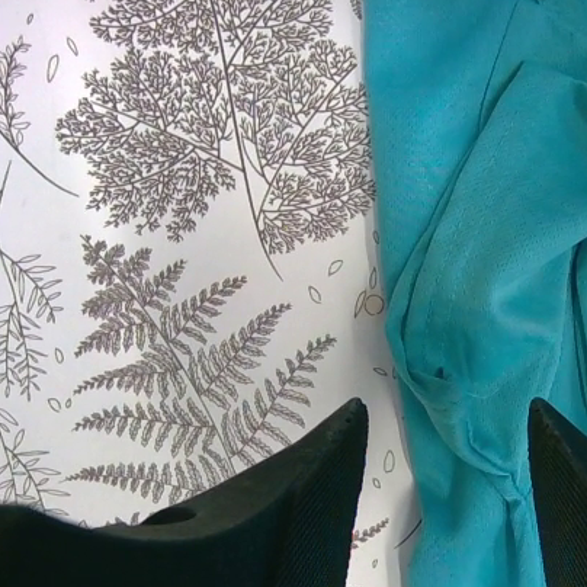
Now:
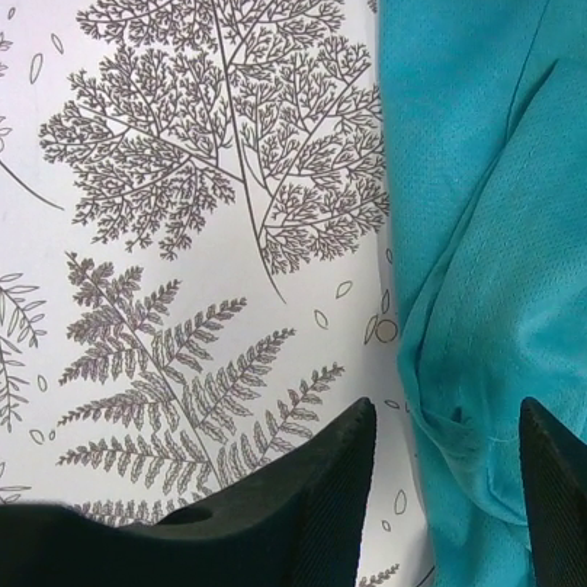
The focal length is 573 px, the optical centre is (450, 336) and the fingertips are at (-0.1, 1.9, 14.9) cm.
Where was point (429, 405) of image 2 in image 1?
[414, 366]
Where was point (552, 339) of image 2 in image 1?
[523, 306]
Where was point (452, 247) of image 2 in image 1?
[432, 228]
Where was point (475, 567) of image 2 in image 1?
[458, 515]
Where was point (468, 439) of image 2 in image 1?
[449, 393]
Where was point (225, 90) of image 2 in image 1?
[226, 88]
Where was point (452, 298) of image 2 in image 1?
[433, 272]
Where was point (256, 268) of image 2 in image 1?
[255, 248]
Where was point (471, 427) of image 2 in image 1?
[452, 383]
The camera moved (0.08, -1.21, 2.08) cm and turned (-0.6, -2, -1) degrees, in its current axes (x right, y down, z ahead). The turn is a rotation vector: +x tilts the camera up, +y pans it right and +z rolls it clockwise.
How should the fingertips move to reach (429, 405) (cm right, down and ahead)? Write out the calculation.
Same point in image 1: (414, 366)
Lens distortion: small
Without the rotation = (414, 366) rotated by (0.6, 2, 1) degrees = (434, 359)
Shift in y = 359 - 405 = -46 px
Pixels from centre = 359 - 336 = 23 px
Depth = (focal length * move down - pixels from centre * move ahead) / shift = (573 * (-1.21) - 23 * 2.08) / (-46) = (-693.33 - 47.84) / (-46) = -741.17 / (-46) = 16.1 cm
Right of the camera = (x - centre x) * depth / focal length = (429 - 450) * 16.1 / 573 = -0.6 cm
Down from the camera = (y - centre y) * depth / focal length = (405 - 336) * 16.1 / 573 = 1.9 cm
From the fingertips = (right, down, depth) - fingertips = (-0.6, 1.9, 16.1) - (-0.1, 1.9, 14.9) = (-0.5, 0.0, 1.2) cm
Between the fingers? maybe
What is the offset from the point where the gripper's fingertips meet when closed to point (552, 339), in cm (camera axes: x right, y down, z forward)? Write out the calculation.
Same point in image 1: (523, 306)
Lens distortion: small
Without the rotation = (523, 306) rotated by (0.6, 2, 1) degrees = (544, 301)
Shift in y = 301 - 339 = -38 px
Pixels from centre = 301 - 336 = -35 px
Depth = (focal length * move down - pixels from centre * move ahead) / shift = (573 * (-1.21) - (-35) * 2.08) / (-38) = (-693.33 - (-72.8)) / (-38) = -620.53 / (-38) = 16.3 cm
Right of the camera = (x - centre x) * depth / focal length = (552 - 450) * 16.3 / 573 = 2.9 cm
Down from the camera = (y - centre y) * depth / focal length = (339 - 336) * 16.3 / 573 = 0.1 cm
From the fingertips = (right, down, depth) - fingertips = (2.9, 0.1, 16.3) - (-0.1, 1.9, 14.9) = (3.0, -1.8, 1.4) cm
Between the fingers? no
